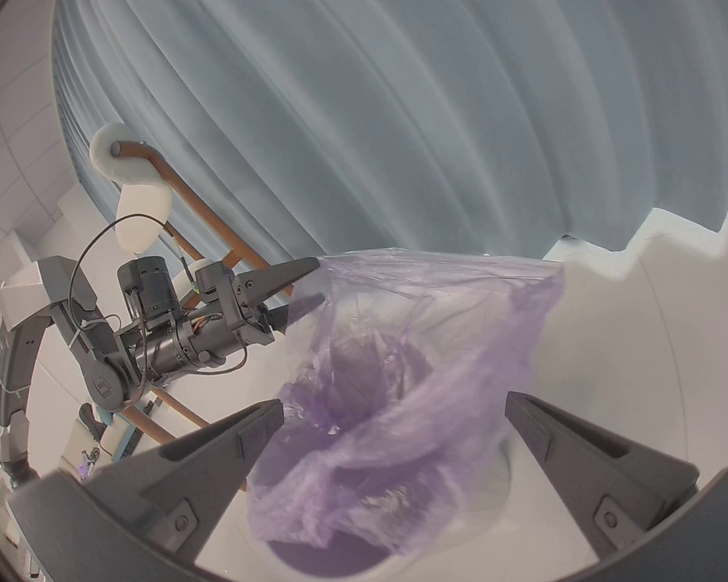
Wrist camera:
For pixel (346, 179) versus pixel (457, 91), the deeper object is pixel (346, 179).
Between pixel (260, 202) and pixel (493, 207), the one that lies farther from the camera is pixel (260, 202).
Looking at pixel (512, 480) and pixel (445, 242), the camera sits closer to pixel (512, 480).
